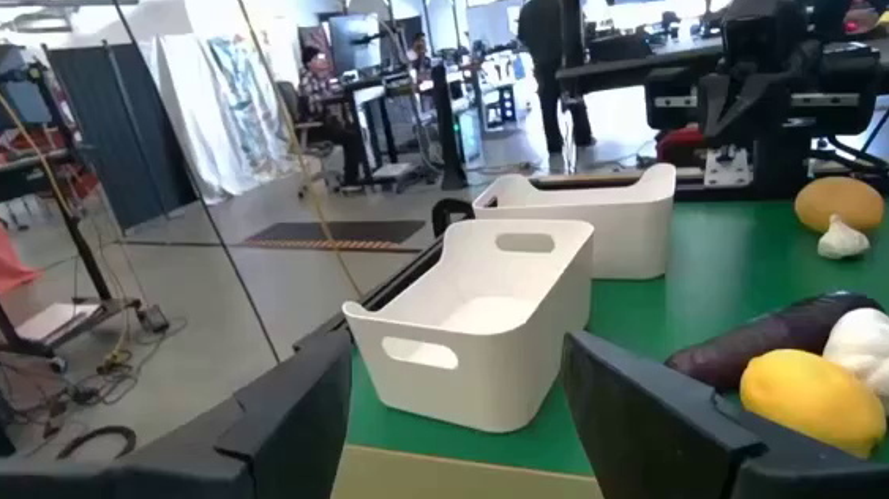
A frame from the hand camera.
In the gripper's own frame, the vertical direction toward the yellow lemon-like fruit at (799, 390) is down.
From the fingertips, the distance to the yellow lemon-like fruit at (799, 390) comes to 25.0 centimetres.
